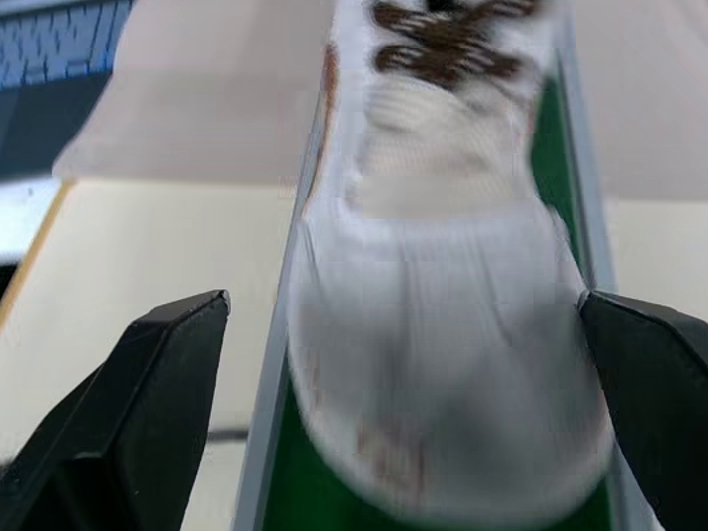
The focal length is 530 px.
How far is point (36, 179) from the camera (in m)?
0.395
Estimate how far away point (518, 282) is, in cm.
10.3
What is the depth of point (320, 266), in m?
0.110
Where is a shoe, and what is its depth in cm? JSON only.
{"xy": [450, 296], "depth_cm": 10.2}
